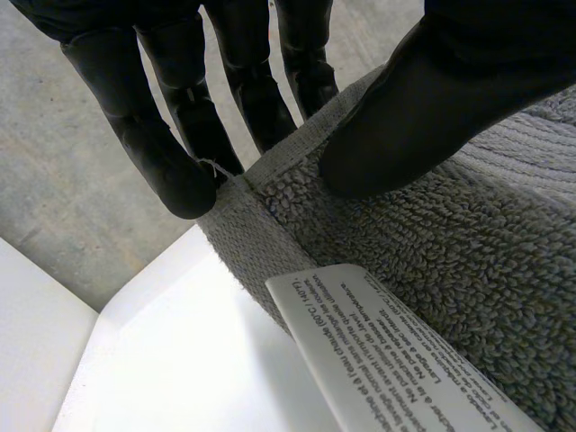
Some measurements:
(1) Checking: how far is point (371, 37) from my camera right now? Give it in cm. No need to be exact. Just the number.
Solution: 55
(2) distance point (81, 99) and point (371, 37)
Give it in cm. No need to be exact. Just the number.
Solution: 43
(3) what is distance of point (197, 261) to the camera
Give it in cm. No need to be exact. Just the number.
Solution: 39
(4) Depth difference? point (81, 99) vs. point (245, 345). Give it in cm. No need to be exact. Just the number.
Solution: 24
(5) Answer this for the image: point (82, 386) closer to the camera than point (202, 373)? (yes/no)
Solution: no
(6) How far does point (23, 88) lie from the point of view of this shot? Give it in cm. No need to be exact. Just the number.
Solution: 43
